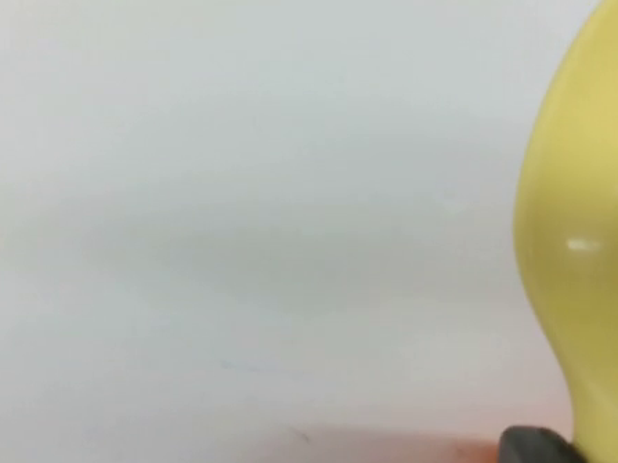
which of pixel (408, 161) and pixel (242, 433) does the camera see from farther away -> pixel (242, 433)
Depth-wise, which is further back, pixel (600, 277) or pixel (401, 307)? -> pixel (401, 307)
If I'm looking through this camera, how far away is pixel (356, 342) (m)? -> 0.269
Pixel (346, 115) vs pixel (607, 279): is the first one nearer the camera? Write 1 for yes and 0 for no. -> 0
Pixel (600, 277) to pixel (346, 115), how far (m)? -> 0.119
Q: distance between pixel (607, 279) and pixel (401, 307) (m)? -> 0.147
